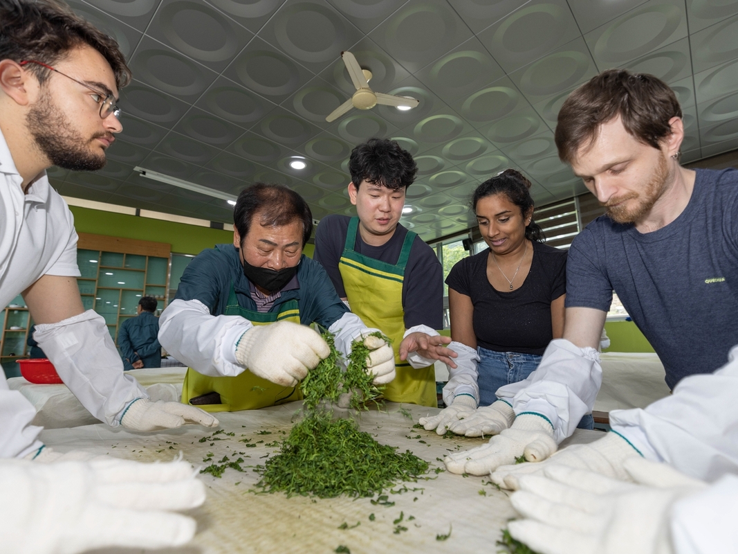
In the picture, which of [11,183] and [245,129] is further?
[245,129]

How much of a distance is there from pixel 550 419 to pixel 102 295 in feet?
30.1

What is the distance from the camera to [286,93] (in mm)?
4613

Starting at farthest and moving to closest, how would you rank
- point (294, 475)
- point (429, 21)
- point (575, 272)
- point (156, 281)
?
point (156, 281) → point (429, 21) → point (575, 272) → point (294, 475)

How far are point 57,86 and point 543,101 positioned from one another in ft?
16.4

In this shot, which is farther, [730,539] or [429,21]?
[429,21]

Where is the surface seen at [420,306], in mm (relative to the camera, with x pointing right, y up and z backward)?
(296, -171, -2291)

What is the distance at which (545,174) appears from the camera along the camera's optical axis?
22.5 ft

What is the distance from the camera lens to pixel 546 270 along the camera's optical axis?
2128 mm

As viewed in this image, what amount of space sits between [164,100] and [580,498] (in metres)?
5.55

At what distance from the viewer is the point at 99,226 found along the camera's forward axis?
8.18 m

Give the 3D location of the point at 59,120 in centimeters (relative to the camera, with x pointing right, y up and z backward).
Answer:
(-95, 48, -120)

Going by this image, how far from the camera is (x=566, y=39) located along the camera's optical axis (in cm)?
387

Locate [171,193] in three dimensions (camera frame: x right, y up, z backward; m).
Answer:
(-3.88, 1.63, -7.63)

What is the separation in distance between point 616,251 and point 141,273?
30.3ft

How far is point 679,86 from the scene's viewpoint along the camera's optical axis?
4641mm

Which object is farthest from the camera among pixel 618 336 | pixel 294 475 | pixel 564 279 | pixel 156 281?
pixel 156 281

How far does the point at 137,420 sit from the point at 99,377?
0.22m

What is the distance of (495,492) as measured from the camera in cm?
95

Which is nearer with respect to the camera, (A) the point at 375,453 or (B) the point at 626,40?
(A) the point at 375,453

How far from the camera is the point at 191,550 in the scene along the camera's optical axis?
0.68 meters

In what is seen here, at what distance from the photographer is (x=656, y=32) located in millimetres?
3837

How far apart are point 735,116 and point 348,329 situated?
649cm
